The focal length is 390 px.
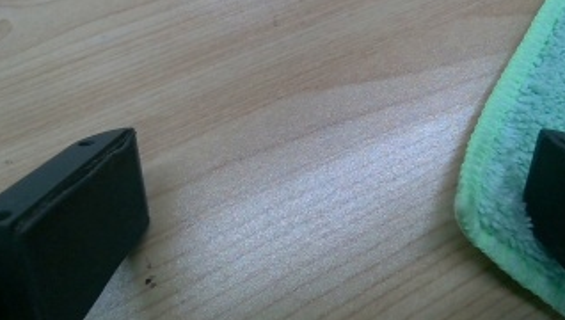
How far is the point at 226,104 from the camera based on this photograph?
109 millimetres

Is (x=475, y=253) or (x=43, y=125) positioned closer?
(x=475, y=253)

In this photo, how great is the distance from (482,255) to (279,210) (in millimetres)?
49

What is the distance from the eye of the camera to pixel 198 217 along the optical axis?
98 millimetres

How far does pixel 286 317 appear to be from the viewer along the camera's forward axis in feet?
0.290

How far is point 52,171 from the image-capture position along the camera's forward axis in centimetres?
6.7

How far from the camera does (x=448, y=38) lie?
0.375 feet

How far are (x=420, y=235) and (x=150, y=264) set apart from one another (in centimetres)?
6.5

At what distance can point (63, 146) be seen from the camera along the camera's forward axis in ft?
0.350

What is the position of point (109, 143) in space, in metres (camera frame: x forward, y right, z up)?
(0.076, -0.033, 0.003)

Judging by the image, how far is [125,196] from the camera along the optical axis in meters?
0.078

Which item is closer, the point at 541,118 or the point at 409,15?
the point at 541,118

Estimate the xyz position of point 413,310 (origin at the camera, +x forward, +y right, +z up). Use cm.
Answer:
(8.7, 3.0, -3.5)

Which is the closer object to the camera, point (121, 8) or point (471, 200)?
point (471, 200)

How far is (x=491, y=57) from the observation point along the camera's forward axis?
11.1 cm

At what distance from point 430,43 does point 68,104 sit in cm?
10.7

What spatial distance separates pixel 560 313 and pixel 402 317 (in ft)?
0.111

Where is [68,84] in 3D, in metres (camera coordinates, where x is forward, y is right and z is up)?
(0.114, -0.061, 0.022)

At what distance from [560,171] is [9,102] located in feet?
0.453

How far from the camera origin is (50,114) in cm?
11.0
